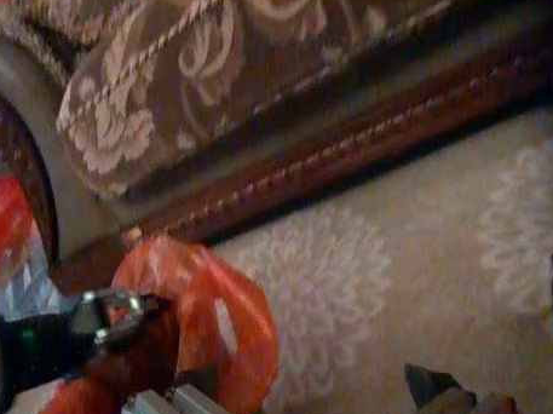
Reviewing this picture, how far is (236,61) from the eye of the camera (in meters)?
0.72

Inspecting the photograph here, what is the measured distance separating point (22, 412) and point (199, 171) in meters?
0.67

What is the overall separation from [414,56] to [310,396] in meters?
0.51

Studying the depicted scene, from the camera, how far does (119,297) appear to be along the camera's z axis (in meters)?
0.47

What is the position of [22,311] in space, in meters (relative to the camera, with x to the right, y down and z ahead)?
(-0.703, 0.218, 1.089)

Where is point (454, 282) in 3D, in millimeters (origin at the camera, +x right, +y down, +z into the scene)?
(303, 97, 654)

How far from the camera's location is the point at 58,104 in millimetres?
908

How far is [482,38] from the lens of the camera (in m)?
0.73

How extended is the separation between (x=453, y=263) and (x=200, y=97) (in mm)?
513

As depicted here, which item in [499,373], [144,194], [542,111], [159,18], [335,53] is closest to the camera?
[499,373]

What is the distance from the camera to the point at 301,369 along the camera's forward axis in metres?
0.69

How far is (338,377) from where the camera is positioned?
642 mm

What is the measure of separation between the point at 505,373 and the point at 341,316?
11.06 inches

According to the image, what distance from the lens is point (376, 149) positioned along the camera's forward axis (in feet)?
2.72

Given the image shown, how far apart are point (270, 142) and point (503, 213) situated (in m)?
0.47

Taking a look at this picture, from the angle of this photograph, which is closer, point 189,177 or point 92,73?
point 92,73

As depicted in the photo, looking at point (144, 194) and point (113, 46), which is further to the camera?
point (144, 194)

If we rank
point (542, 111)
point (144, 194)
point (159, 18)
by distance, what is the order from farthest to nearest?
1. point (144, 194)
2. point (542, 111)
3. point (159, 18)

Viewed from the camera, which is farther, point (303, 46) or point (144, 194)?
point (144, 194)

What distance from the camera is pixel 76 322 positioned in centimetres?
45.5

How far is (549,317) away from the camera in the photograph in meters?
0.54

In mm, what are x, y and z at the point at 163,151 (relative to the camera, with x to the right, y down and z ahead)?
(-225, -81, 804)

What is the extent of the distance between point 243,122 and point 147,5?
0.25m
